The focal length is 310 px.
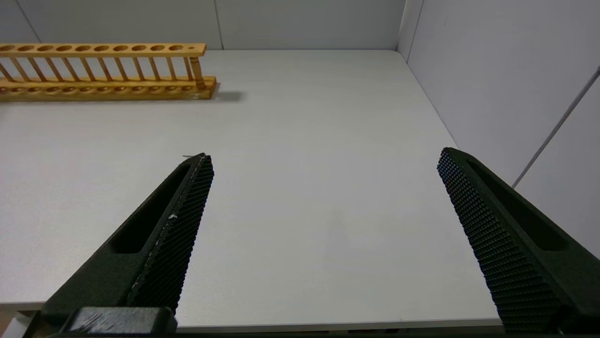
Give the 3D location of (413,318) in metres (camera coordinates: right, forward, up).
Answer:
(0.100, 0.274, -0.132)

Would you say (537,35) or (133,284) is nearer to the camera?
(133,284)

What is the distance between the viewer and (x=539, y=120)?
1.097ft

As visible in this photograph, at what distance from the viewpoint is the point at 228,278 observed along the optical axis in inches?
10.69

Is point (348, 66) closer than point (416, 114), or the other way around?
point (416, 114)

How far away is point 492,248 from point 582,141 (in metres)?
0.294

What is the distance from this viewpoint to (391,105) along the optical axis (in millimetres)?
574

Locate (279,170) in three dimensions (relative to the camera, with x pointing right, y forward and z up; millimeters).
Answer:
(-32, 417, 3)

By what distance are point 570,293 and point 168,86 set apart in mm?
596

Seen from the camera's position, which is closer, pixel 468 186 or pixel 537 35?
pixel 468 186

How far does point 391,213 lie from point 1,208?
413 millimetres

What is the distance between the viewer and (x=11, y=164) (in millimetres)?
364

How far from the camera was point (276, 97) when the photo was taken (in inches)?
22.85

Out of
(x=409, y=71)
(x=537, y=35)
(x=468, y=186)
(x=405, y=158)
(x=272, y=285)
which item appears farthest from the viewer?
(x=409, y=71)

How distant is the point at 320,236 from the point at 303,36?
569 mm

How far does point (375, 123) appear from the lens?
0.526 m

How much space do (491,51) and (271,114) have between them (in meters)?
0.340

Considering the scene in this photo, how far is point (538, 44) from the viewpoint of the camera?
338 millimetres

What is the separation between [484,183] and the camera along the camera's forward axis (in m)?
0.102

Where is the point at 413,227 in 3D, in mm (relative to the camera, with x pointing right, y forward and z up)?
(129, 355, -64)

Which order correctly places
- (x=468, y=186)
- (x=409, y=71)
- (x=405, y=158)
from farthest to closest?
(x=409, y=71) > (x=405, y=158) > (x=468, y=186)

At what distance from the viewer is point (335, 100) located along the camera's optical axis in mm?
581

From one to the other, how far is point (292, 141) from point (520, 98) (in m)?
0.299
